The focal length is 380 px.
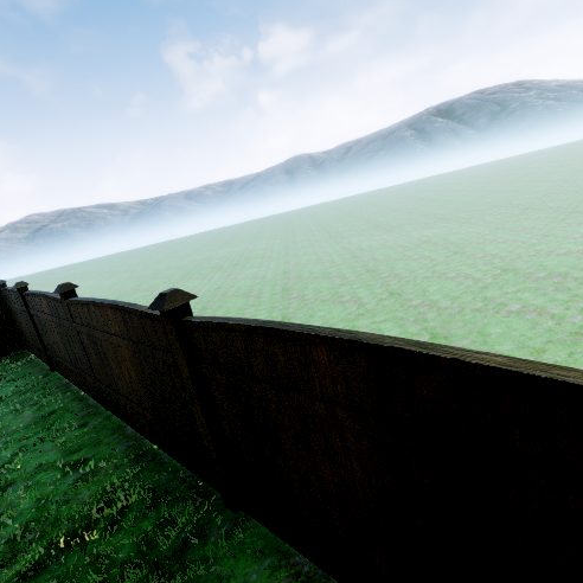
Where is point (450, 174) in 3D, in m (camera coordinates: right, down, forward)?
(19.11, -14.14, 45.78)

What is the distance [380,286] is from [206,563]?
7.30m

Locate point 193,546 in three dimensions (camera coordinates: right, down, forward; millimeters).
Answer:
(-888, 2295, 3466)

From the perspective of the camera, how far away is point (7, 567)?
3.72 meters

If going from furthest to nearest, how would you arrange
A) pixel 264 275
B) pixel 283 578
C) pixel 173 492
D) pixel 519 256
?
pixel 264 275 → pixel 519 256 → pixel 173 492 → pixel 283 578

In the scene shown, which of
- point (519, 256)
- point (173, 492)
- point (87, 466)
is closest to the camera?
point (173, 492)

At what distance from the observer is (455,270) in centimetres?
936

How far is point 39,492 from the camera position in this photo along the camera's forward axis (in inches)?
186

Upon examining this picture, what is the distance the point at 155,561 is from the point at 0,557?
5.98 ft

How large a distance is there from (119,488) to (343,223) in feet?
75.0

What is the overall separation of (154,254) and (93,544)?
35.9 meters

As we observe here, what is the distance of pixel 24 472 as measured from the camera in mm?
5218

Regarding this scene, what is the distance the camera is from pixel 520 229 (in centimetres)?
1255

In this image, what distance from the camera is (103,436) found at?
564 cm

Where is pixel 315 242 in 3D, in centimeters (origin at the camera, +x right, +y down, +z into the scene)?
(127, -269, 2039)

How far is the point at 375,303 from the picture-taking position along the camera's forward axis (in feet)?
27.5

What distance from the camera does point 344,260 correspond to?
13495 mm

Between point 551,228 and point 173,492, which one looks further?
point 551,228

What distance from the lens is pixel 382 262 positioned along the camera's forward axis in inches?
466

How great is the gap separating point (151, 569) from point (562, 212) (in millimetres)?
15884

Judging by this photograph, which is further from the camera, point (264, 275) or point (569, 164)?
point (569, 164)

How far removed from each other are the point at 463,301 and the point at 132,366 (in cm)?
598

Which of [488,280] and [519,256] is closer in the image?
[488,280]
